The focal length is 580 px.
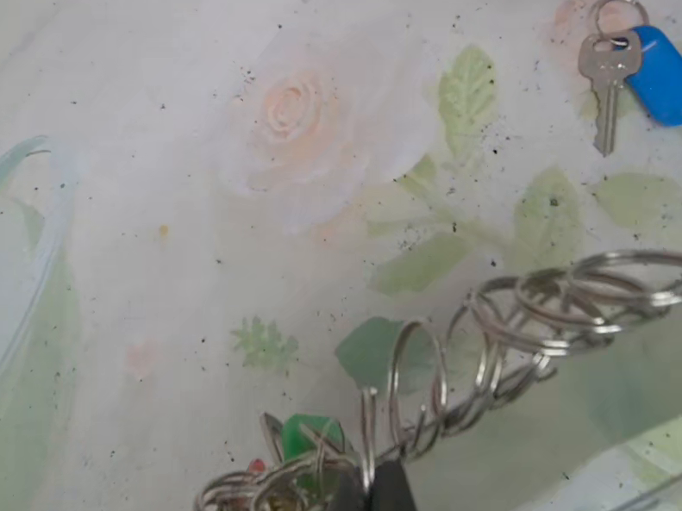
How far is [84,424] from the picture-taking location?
0.985 ft

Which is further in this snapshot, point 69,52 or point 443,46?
point 69,52

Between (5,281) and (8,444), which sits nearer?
(8,444)

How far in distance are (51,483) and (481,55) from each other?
27.9 centimetres

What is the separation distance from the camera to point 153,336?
0.298 m

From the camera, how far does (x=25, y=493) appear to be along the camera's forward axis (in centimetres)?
30.4

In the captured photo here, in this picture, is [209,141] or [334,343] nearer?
[334,343]

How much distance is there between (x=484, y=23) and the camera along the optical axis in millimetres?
269

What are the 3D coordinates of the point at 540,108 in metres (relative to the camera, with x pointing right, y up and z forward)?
(0.090, 0.063, 0.251)

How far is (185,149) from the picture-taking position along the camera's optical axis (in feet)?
1.038

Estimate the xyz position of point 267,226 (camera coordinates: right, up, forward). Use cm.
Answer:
(-3.5, 1.5, 28.8)

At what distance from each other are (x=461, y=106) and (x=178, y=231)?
155mm

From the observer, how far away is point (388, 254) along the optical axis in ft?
0.862

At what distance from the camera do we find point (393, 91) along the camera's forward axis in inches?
10.98

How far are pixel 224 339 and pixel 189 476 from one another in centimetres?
5.6

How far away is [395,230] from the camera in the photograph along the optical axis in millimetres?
264

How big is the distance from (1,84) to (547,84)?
343 mm

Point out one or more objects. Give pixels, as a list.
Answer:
- keyring (666, 80)
